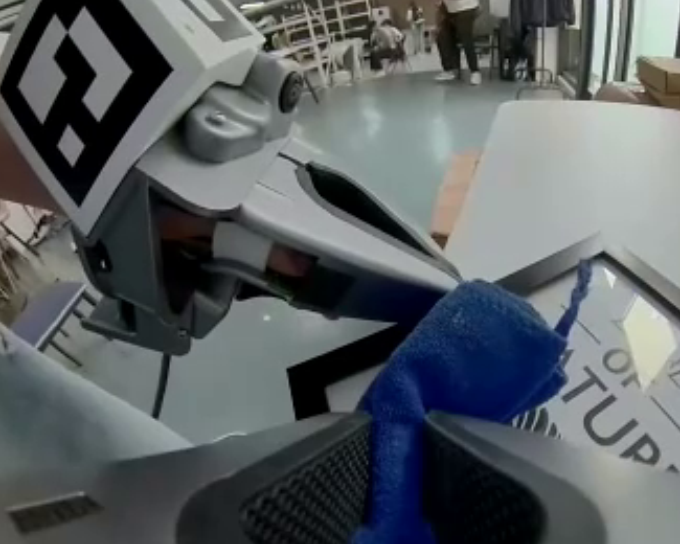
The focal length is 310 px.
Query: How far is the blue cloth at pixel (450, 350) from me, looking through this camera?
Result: About 4.2 in.
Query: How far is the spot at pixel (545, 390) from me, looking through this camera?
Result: About 4.0 in.
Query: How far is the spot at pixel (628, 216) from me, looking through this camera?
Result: About 7.0 in.
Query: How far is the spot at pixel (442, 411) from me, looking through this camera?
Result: About 4.2 in.
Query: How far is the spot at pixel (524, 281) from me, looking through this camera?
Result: About 6.0 in.
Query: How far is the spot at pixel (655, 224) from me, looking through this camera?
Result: About 6.4 in.
